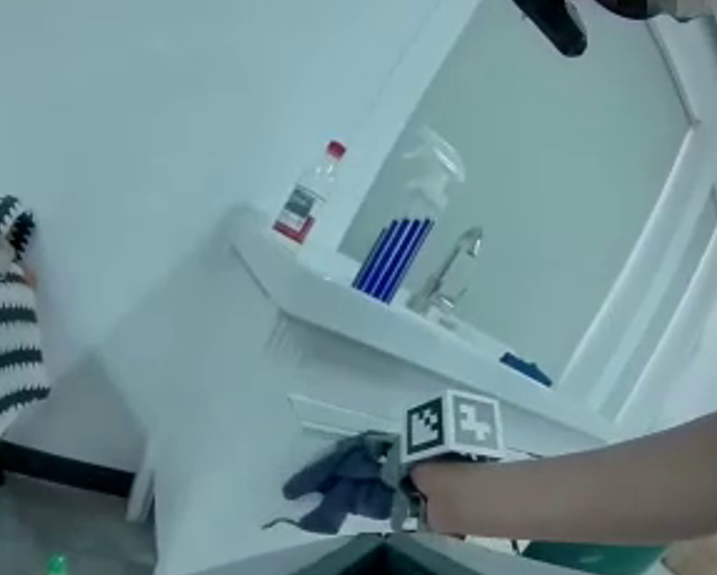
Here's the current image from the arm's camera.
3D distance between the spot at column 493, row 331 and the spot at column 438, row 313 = 62.3cm
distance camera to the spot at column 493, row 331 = 149.7cm
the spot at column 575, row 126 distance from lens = 136.9cm
